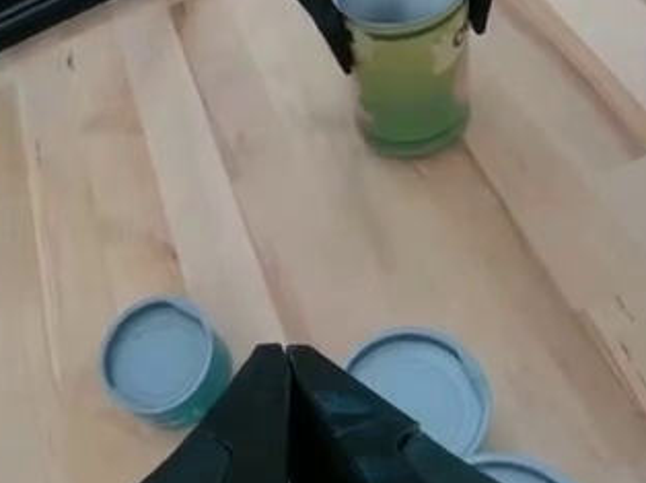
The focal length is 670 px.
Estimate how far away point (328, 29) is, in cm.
33.4
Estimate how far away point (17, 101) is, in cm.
54.0
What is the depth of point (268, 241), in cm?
40.0
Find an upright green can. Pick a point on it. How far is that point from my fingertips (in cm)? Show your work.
Where the fingertips would meet: at (294, 370), depth ≈ 10.9 cm
Upright green can: at (408, 50), depth ≈ 32.8 cm
Forward = object depth − fingertip depth = 32.8 − 10.9 = 21.9 cm
Right of the fingertips ≈ 7.8 cm
Down from the fingertips ≈ -12.0 cm
Distance = √(forward² + right² + down²) = √(21.9² + 7.8² + (-12.0)²) = 26.2 cm
